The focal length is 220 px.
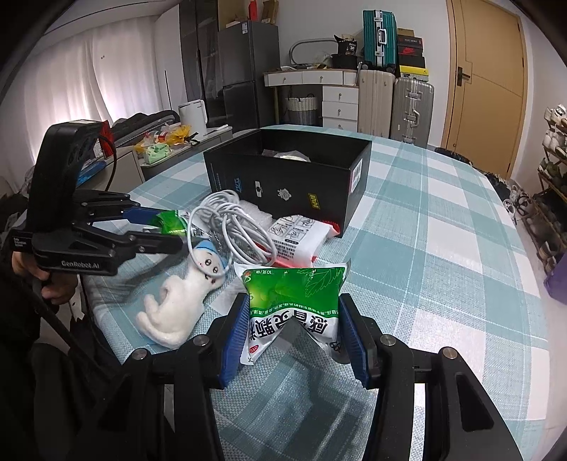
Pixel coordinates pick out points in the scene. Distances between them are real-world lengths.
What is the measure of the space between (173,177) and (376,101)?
1803 mm

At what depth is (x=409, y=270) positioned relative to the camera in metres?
0.181

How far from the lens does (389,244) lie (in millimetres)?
208

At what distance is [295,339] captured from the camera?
14.0 cm

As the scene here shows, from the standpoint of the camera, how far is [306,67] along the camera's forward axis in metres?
1.574

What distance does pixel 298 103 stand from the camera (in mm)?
1783

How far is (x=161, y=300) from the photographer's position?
0.136 m

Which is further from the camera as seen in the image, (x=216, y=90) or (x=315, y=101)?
(x=216, y=90)

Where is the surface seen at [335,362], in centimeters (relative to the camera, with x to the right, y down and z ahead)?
(2.7, 7.6, 12.6)

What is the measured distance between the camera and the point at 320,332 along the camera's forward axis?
105mm

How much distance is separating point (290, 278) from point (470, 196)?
1.233 feet

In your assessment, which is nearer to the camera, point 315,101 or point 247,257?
point 247,257

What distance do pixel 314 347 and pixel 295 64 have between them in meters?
2.634

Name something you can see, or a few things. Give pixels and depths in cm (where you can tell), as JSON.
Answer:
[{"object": "coiled white cable", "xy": [230, 227]}, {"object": "open black box", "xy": [301, 184], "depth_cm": 19.8}, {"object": "teal checked cloth", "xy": [443, 248], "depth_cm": 19.9}, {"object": "white plush toy", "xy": [177, 301], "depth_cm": 12.9}]

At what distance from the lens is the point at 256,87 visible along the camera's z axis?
182.3 centimetres

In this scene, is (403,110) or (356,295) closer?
(356,295)

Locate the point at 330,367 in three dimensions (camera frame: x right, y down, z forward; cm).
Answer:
(2.3, 7.9, 12.4)

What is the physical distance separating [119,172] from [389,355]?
35.47 inches
